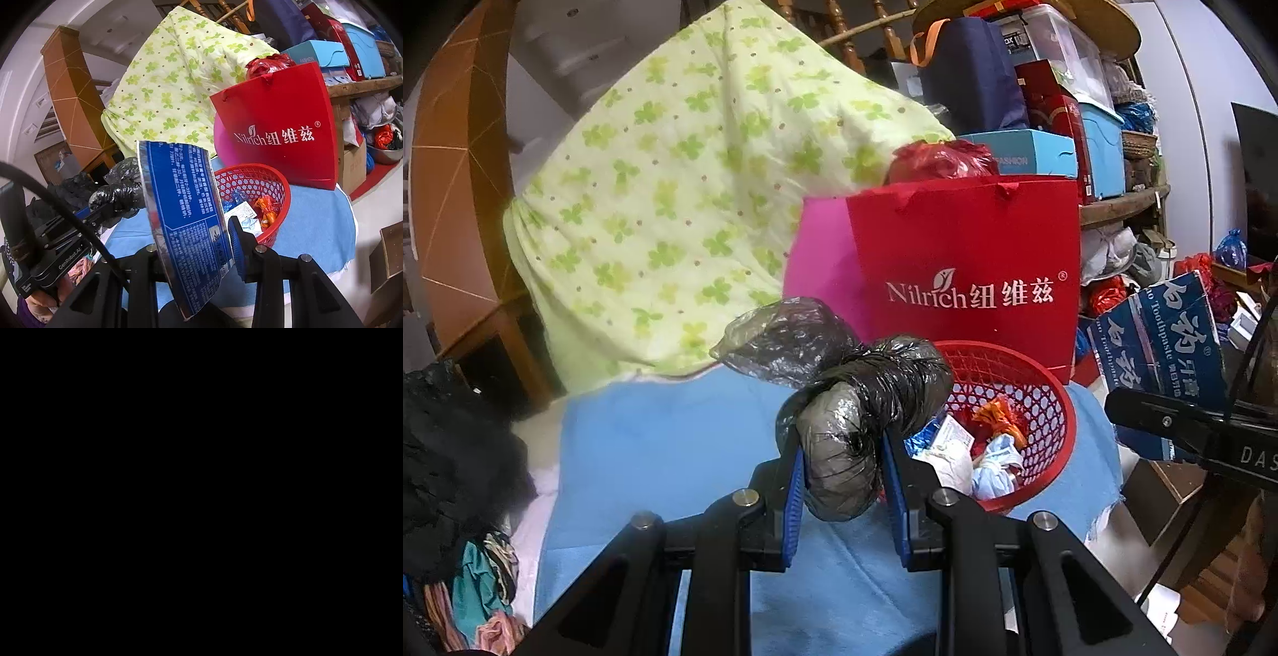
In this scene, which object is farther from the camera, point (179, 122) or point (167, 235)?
point (179, 122)

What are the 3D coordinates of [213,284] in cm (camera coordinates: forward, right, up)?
(8.4, 0.6, -7.0)

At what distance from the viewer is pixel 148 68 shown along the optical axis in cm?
101.1

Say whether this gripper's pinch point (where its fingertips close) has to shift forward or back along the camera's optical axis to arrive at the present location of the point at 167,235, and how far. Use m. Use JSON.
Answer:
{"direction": "back", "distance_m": 0.061}

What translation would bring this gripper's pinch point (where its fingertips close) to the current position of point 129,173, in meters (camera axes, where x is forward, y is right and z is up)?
(0.089, -0.115, 0.043)

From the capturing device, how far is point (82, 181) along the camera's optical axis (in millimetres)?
1055

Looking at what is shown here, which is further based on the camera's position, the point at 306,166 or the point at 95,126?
the point at 95,126

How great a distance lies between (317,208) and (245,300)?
0.913 ft

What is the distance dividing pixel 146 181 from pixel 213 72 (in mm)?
900

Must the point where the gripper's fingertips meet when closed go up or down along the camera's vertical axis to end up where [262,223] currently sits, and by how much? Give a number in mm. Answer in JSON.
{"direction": "down", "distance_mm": 63}

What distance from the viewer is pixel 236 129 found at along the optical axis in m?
0.45

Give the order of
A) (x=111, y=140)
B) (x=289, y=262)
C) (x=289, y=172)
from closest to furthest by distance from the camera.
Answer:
(x=289, y=262) → (x=289, y=172) → (x=111, y=140)

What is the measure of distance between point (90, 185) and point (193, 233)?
136.2cm

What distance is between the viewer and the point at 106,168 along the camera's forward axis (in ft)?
3.85

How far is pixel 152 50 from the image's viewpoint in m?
0.94

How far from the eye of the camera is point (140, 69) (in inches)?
39.92

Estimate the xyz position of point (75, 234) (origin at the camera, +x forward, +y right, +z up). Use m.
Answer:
(0.112, -0.133, -0.059)

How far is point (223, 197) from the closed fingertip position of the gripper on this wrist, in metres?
0.30

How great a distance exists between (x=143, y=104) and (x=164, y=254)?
1.34m

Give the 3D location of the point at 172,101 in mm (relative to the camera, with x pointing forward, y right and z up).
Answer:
(1108, -247, 610)

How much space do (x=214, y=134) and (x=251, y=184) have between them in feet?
1.57

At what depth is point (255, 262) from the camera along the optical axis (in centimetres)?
7.2

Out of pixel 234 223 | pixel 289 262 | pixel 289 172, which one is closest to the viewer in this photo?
pixel 289 262

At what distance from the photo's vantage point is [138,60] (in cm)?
98.6

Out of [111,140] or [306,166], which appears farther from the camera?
[111,140]

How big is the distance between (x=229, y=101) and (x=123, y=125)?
1.16 m

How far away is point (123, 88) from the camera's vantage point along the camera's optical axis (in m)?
1.09
